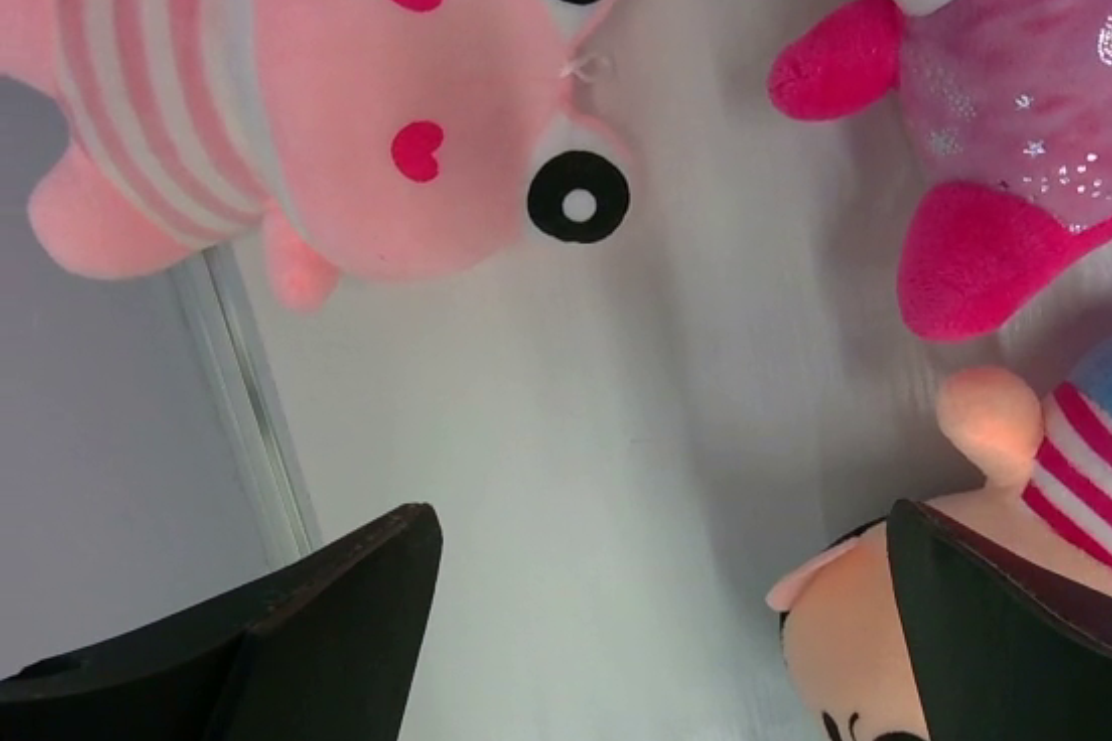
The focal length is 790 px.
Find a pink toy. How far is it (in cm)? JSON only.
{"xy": [355, 97], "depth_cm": 18.8}
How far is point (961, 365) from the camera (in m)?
0.248
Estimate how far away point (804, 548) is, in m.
0.279
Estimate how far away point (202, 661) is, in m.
0.076
